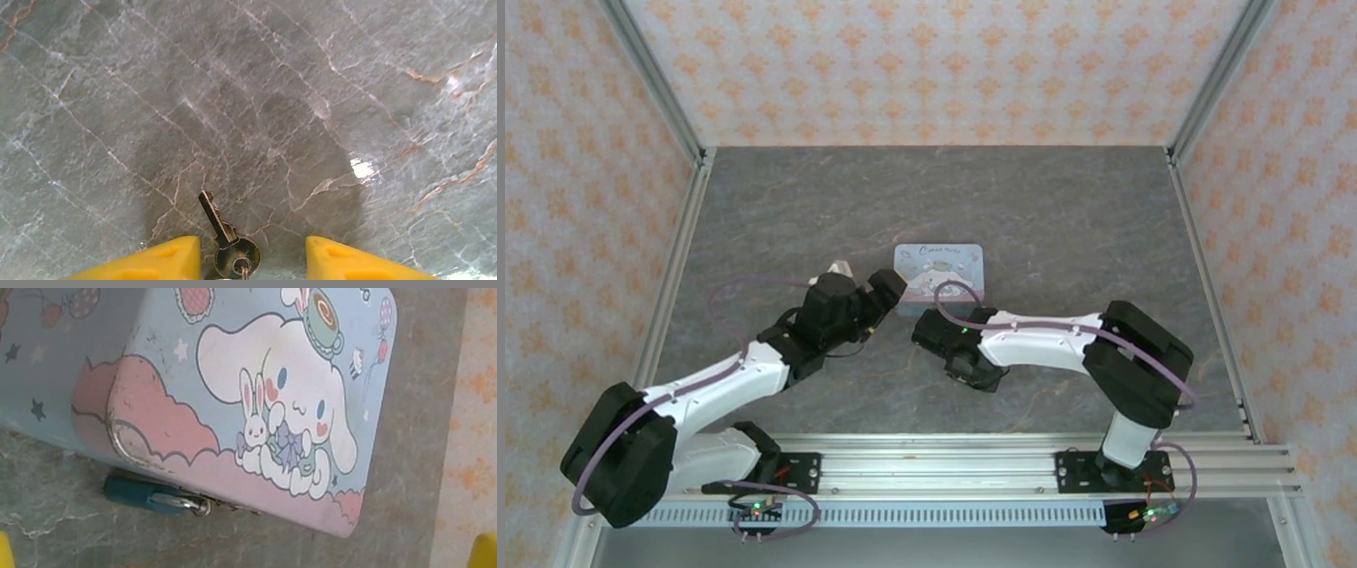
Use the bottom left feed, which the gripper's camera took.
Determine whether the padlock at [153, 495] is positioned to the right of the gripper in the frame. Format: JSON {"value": false}
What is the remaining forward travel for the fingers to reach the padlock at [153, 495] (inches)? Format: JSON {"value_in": 3.6}
